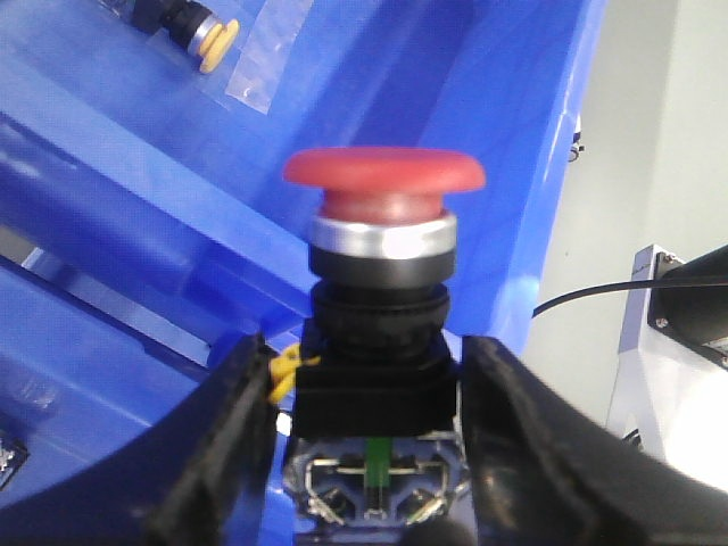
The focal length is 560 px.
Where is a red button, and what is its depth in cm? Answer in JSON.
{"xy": [388, 187], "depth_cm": 9.3}
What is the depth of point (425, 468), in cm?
10.7
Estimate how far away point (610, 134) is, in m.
1.773
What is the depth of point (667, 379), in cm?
48.1
